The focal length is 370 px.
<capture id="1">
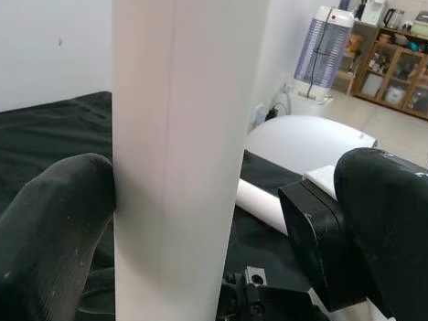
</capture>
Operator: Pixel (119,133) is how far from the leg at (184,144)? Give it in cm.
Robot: Around 1.6 centimetres.
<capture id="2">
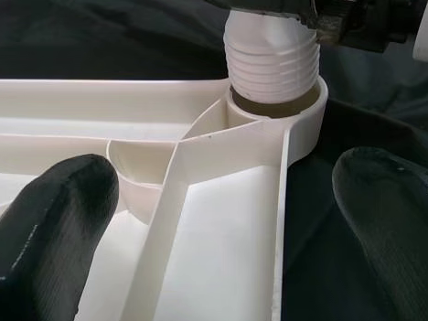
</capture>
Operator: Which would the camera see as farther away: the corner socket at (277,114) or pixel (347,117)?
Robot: Pixel (347,117).
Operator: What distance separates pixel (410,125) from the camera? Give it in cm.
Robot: Around 24.5 centimetres.
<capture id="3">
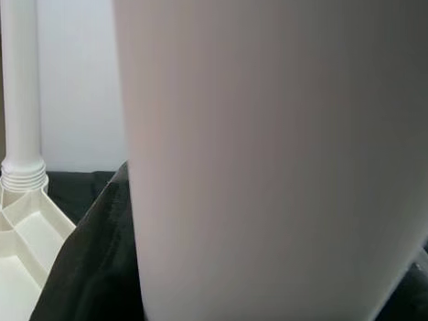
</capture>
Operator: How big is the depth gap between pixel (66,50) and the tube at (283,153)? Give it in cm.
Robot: Around 45.4 centimetres.
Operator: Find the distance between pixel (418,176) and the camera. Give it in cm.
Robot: Around 5.7 centimetres.
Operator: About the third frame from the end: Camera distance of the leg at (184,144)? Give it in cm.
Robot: Around 8.2 centimetres.
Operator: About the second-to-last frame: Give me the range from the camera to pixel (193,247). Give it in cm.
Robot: Around 18.6 centimetres.
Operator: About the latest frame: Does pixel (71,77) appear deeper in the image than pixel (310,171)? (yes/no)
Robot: Yes.
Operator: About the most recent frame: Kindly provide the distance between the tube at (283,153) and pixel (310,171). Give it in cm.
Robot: Around 0.5 centimetres.
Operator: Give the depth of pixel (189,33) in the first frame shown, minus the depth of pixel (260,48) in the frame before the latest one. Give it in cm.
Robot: -11.1 centimetres.
